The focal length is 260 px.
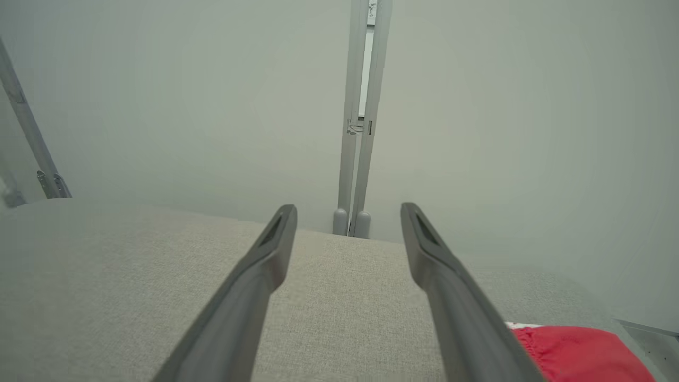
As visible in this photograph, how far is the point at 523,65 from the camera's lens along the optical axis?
54.2 cm

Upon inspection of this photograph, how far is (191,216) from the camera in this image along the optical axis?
496mm

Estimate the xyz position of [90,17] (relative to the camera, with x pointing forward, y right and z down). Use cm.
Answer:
(62.0, -62.3, -43.5)

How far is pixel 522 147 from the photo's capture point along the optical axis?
61.4 centimetres

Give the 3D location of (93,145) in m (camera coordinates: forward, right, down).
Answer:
(0.793, -0.766, -0.140)

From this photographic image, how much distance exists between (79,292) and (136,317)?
93 mm

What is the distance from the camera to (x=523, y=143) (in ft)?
1.998

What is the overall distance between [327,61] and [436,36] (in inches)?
9.40

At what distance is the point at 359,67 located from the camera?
595mm

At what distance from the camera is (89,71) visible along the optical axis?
685 millimetres

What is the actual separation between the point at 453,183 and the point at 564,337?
1.582 ft

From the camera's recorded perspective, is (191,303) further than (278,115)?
No

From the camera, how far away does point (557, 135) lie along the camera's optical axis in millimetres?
588

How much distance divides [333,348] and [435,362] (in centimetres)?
10.7

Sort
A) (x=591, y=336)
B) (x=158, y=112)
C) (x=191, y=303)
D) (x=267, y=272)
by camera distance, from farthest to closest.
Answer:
(x=158, y=112), (x=191, y=303), (x=591, y=336), (x=267, y=272)

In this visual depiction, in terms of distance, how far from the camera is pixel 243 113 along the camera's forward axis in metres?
0.680

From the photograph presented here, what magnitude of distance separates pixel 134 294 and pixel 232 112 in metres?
0.498

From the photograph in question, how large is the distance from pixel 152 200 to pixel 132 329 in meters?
0.714

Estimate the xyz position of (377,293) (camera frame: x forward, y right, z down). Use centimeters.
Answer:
(34.4, 5.2, 13.5)

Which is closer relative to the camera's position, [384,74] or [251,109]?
[384,74]

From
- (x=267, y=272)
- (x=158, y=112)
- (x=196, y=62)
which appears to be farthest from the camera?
(x=158, y=112)

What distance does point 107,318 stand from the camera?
0.917 feet

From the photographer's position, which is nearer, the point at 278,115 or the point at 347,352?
the point at 347,352
